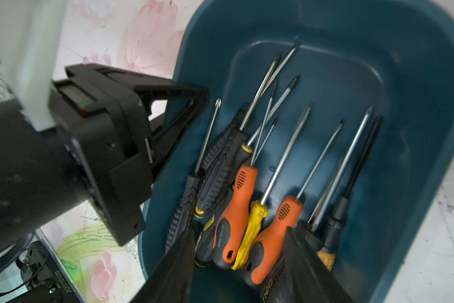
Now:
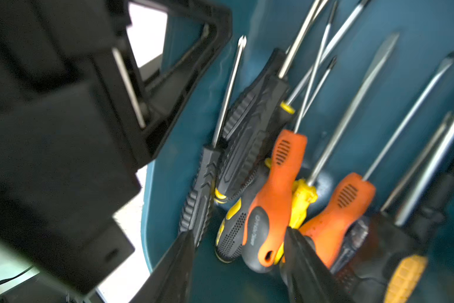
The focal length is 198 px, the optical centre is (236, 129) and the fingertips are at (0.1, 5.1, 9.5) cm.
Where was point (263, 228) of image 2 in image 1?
[226, 233]
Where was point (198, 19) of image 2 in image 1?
[187, 98]
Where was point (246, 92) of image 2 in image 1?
[220, 136]
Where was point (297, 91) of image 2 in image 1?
[252, 138]
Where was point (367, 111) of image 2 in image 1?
[298, 156]
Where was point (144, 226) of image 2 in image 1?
[140, 239]
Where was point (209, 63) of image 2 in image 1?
[193, 121]
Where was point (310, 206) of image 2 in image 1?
[263, 220]
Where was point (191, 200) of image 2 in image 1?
[177, 214]
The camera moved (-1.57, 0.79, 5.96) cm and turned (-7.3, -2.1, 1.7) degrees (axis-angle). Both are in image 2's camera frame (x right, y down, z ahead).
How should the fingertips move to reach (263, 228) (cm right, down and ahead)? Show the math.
Match in image 1: (226, 233)
Lens distortion: small
With the camera's turn undone = (226, 233) rotated by (7.3, 2.1, -1.7) degrees = (236, 203)
Disparity in x = 236 − 263 = -27 px
Pixels from centre = 236 − 236 = 0 px
Depth = (focal length × move right − pixels from centre × move ahead) / disparity = (198 × (-1.57) − 0 × 5.96) / (-27) = (-310.86 − 0) / (-27) = -310.86 / (-27) = 11.5 cm
Right of the camera ≈ 1.6 cm
Down from the camera ≈ 5.4 cm
Offset = (right, down, depth) − fingertips = (1.6, 5.4, 11.5) − (0.1, 5.1, 9.5) = (1.5, 0.3, 2.0) cm
Between the fingers? no
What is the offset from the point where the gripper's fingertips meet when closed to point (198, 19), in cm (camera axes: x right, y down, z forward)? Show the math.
Match in image 1: (187, 98)
Lens distortion: small
With the camera's turn undone = (187, 98) rotated by (7.3, 2.1, -1.7) degrees = (192, 73)
Disparity in y = 73 − 19 = 54 px
Pixels from centre = 73 − 129 = -56 px
Depth = (focal length × move down − pixels from centre × move ahead) / disparity = (198 × 0.79 − (-56) × 5.96) / 54 = (156.42 − (-333.76)) / 54 = 490.18 / 54 = 9.1 cm
Right of the camera ≈ -1.7 cm
Down from the camera ≈ -4.7 cm
Offset = (right, down, depth) − fingertips = (-1.7, -4.7, 9.1) − (0.1, 5.1, 9.5) = (-1.8, -9.8, -0.4) cm
Between the fingers? no
